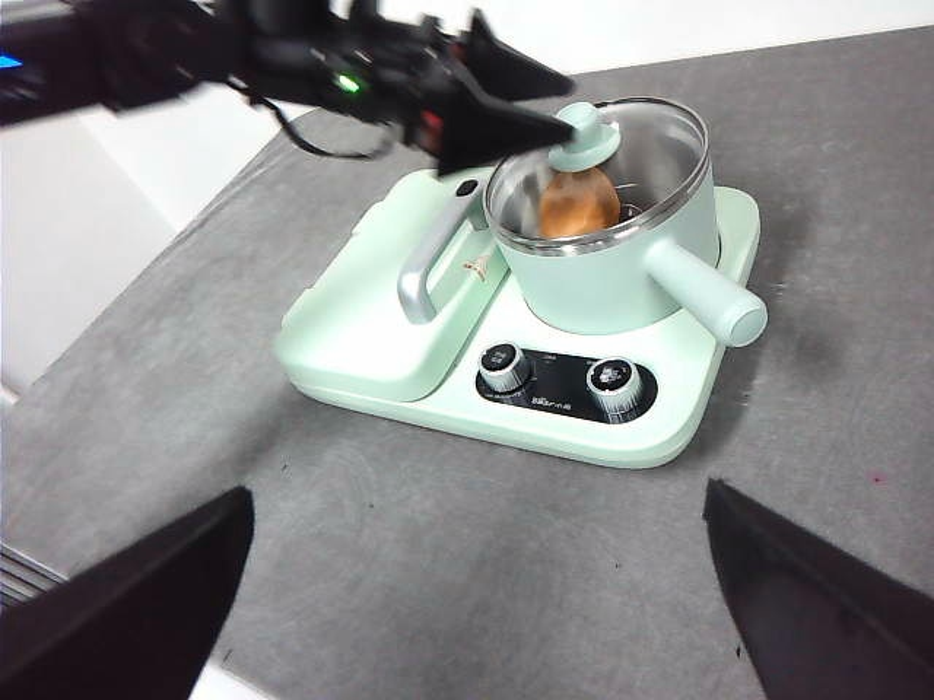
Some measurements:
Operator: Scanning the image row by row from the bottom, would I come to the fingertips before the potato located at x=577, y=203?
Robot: Yes.
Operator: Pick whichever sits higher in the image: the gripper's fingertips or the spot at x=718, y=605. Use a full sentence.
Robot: The gripper's fingertips are higher in the image.
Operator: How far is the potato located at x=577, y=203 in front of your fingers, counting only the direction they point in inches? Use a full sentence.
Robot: Looking down the gripper's axis, the fingertips are behind the potato located at x=577, y=203 by 13.8 in.
